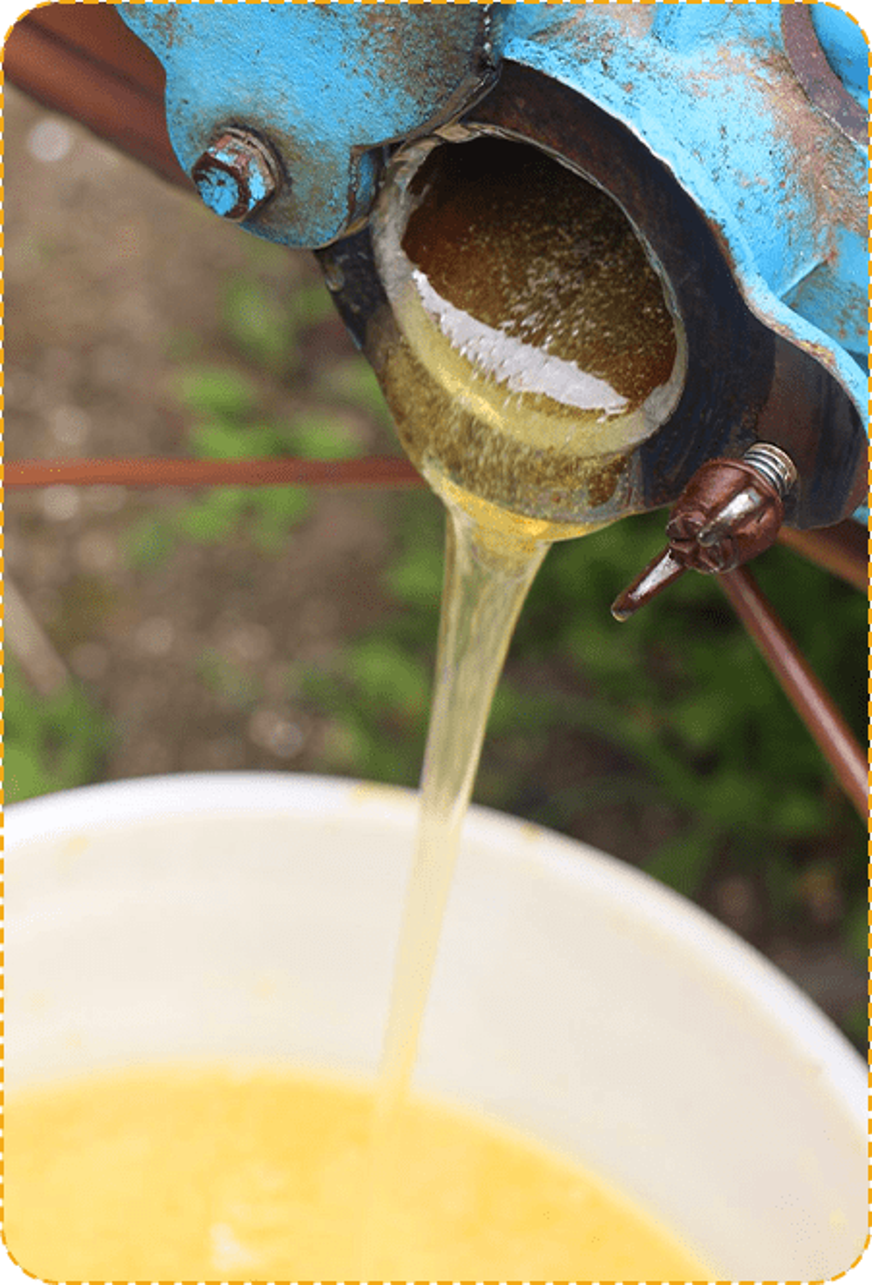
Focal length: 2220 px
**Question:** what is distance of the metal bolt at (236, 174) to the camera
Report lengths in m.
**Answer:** ~0.436 meters

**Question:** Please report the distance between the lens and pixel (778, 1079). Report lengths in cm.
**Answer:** ~59.9 centimeters

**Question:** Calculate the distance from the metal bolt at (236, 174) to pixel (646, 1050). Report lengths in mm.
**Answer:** ~312 millimeters

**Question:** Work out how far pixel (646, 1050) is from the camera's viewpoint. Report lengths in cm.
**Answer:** ~64.3 centimeters

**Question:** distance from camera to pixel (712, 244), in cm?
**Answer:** ~41.4 centimeters

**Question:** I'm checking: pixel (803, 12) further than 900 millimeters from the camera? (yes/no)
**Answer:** No

